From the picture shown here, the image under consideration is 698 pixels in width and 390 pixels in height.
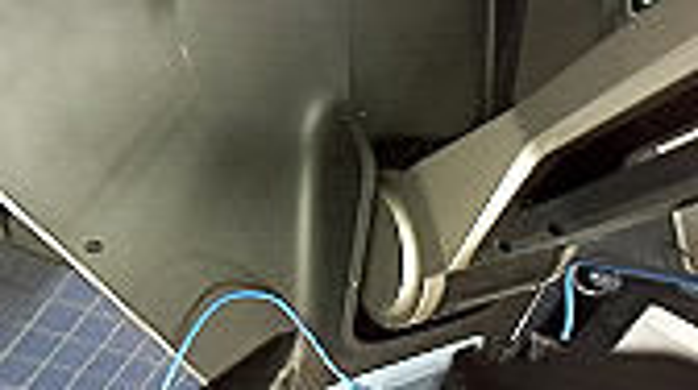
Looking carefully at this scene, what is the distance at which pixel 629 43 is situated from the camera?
0.154 m

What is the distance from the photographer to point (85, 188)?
0.223 metres

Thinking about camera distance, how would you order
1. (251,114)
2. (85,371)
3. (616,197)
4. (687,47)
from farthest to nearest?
(85,371), (251,114), (616,197), (687,47)

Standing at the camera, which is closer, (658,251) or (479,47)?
(479,47)

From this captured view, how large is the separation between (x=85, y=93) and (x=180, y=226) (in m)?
0.096

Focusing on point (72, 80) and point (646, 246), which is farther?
point (646, 246)

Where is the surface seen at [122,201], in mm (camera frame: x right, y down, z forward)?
(-139, -2, 234)

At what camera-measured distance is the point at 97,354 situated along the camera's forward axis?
58.9 cm

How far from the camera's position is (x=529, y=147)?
0.192 metres

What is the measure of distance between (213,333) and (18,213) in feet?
0.481

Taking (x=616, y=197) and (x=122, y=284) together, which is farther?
(x=122, y=284)

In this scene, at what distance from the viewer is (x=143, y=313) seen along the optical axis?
0.837 ft

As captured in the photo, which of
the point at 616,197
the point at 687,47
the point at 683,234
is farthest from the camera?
the point at 683,234

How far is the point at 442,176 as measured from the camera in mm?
231

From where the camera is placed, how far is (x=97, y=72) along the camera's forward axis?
21.2 centimetres

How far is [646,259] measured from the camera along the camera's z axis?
1319mm

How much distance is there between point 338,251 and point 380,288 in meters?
0.043

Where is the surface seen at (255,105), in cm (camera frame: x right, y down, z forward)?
(-6.1, -6.9, 25.7)

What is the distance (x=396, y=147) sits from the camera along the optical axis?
351 mm

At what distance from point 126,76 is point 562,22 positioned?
40.3cm

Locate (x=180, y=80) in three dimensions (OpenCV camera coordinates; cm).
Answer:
(-10.2, -7.8, 23.2)

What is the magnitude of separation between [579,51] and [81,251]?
49.3 centimetres

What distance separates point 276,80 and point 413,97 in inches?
5.67
